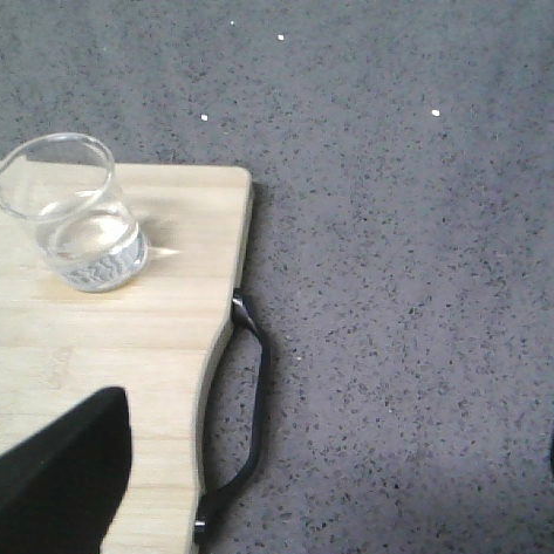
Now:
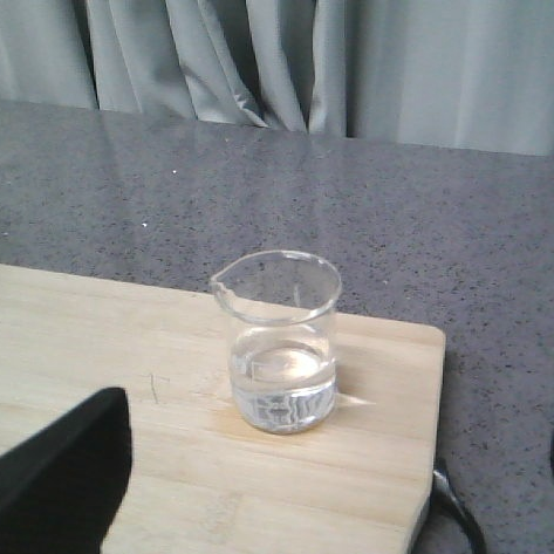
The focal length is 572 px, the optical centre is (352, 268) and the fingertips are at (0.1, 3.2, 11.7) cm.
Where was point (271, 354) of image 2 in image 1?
[78, 225]
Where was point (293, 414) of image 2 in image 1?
[109, 274]
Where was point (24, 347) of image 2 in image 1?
out of view
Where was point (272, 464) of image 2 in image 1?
[94, 319]
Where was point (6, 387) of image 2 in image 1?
out of view
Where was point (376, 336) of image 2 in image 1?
[185, 185]
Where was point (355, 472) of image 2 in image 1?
[165, 313]
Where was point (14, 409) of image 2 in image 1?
out of view
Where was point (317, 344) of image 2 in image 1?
[118, 209]
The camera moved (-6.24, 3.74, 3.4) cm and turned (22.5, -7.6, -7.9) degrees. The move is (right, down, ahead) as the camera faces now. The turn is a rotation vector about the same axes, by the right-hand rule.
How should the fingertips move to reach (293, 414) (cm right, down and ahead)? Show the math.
Same point in image 1: (109, 274)
Lens distortion: small
Corrected for the turn = (109, 274) rotated by (-22.5, 7.6, 7.9) degrees = (166, 475)
Parallax in x = 166 − 293 = -127 px
Pixels from centre = 166 − 352 = -186 px
Depth = (focal length × move right − pixels from centre × move ahead) / parallax = (572 × (-6.24) − (-186) × 3.4) / (-127) = (-3569.28 − (-632.4)) / (-127) = -2936.88 / (-127) = 23.1 cm
Right of the camera = (x − centre x) × depth / focal length = (293 − 352) × 23.1 / 572 = -2.4 cm
Down from the camera = (y − centre y) × depth / focal length = (414 − 268) × 23.1 / 572 = 5.9 cm
From the fingertips = (right, down, depth) − fingertips = (-2.4, 5.9, 23.1) − (0.1, 3.2, 11.7) = (-2.5, 2.7, 11.4) cm
Between the fingers? no
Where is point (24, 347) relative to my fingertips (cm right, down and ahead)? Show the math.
Same point in image 1: out of view, so can't triangulate
Depth ≈ 27.6 cm
Right of the camera = (x − centre x) × depth / focal length = (24 − 352) × 27.6 / 572 = -15.8 cm
Down from the camera = (y − centre y) × depth / focal length = (347 − 268) × 27.6 / 572 = 3.8 cm
From the fingertips = (right, down, depth) − fingertips = (-15.8, 3.8, 27.6) − (0.1, 3.2, 11.7) = (-15.9, 0.6, 15.9) cm
Between the fingers? no
